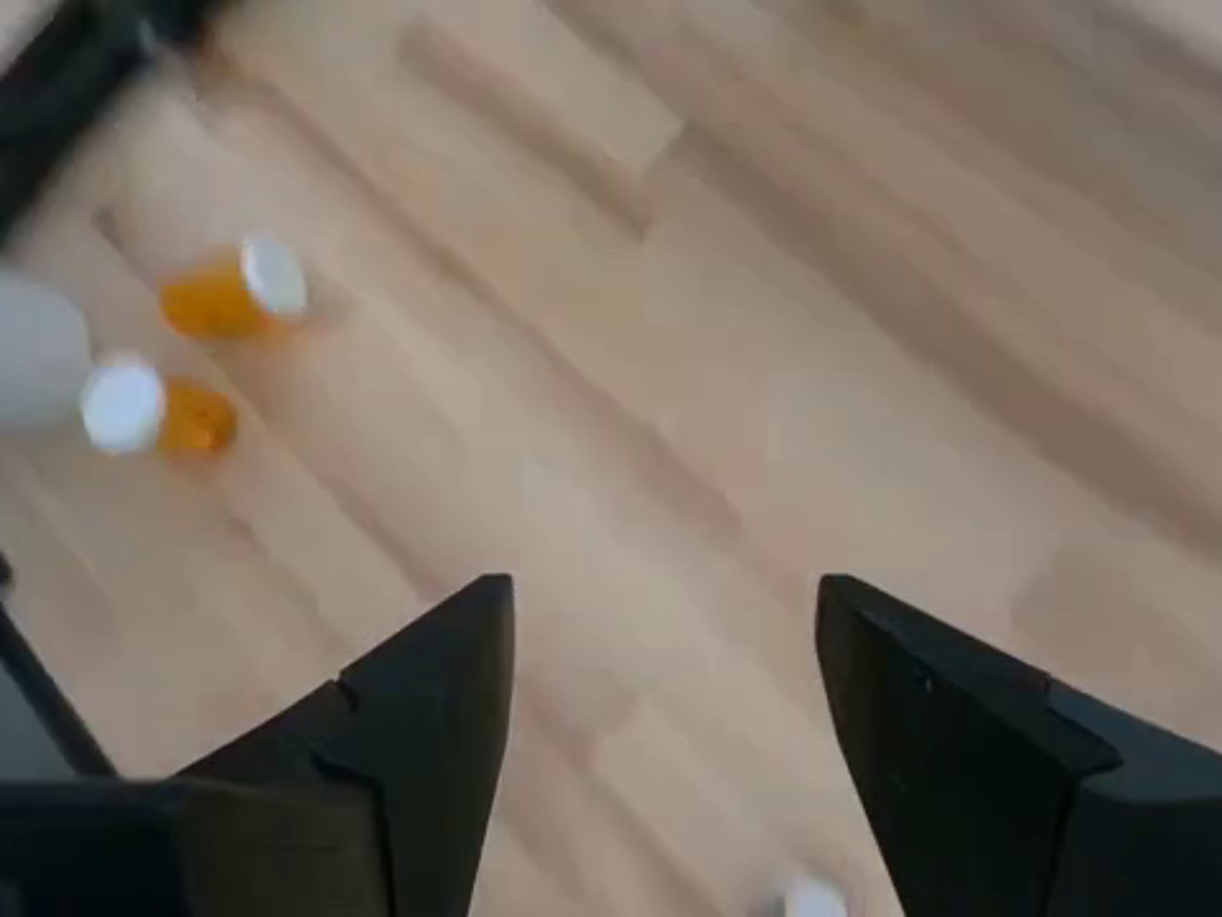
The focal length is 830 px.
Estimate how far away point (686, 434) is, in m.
0.404
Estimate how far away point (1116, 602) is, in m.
0.348
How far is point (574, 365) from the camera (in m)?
0.424
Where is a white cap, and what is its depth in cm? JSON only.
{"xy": [126, 396], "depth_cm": 40.6}
